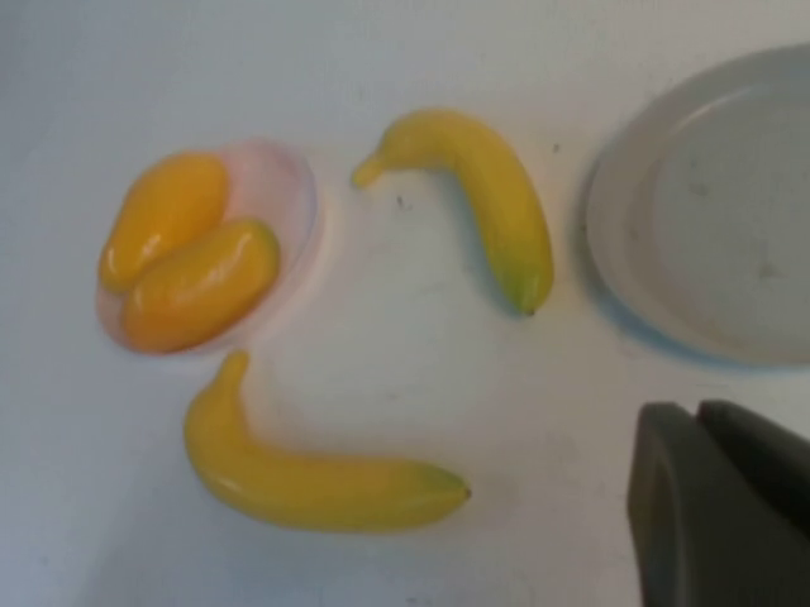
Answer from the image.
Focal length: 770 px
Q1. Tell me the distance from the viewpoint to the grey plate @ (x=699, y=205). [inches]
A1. 15.8 in

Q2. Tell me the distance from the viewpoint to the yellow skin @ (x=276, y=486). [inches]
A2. 15.4 in

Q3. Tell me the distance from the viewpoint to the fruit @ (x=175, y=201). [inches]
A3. 20.2 in

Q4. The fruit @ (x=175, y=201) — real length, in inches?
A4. 4.3 in

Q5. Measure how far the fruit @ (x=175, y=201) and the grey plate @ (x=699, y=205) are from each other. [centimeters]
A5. 32.6 cm

